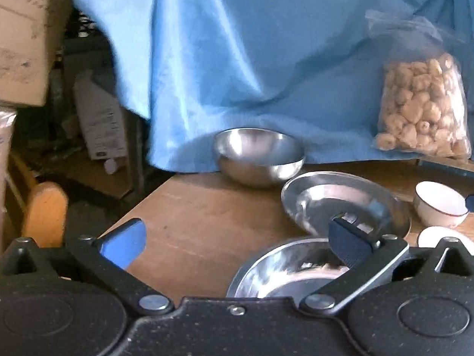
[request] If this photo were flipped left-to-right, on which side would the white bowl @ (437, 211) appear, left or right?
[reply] left
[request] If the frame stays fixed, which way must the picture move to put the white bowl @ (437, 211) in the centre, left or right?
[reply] left
